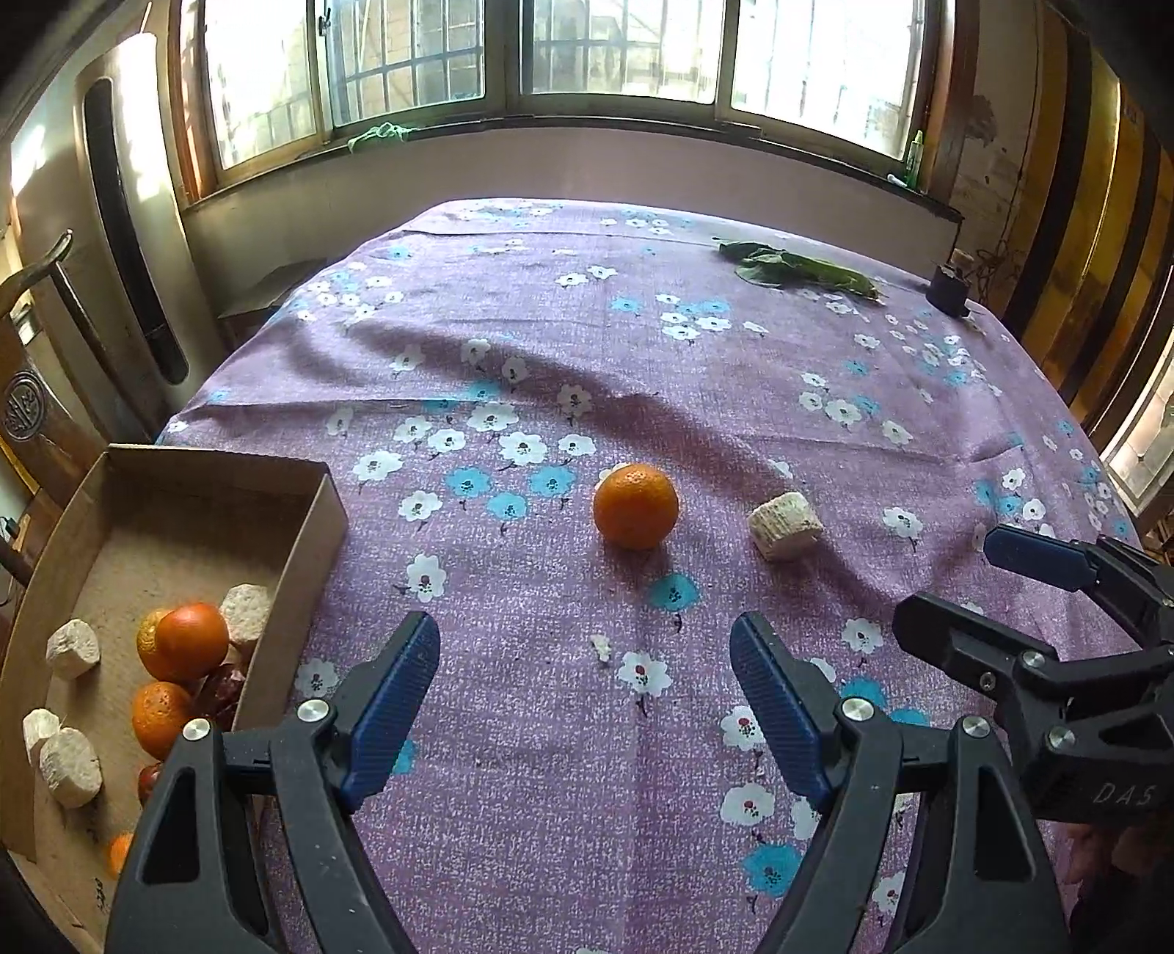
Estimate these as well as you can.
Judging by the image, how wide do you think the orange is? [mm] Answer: 36
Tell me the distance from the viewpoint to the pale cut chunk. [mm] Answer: 176
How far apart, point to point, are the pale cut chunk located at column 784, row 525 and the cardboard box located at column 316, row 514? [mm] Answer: 195
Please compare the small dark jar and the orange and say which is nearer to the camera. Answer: orange
